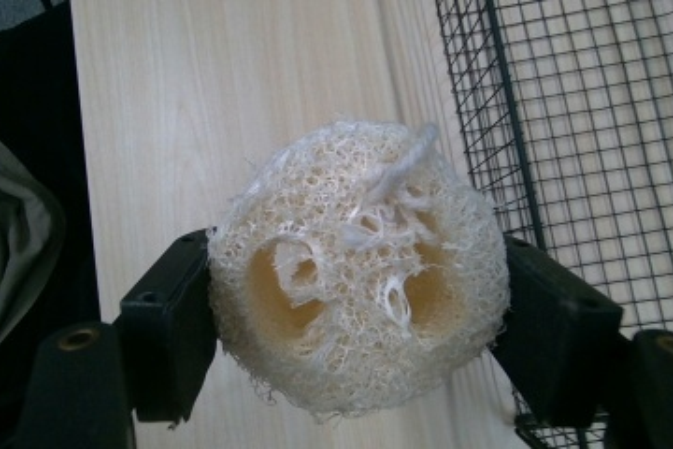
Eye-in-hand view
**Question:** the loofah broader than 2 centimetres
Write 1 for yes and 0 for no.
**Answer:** 1

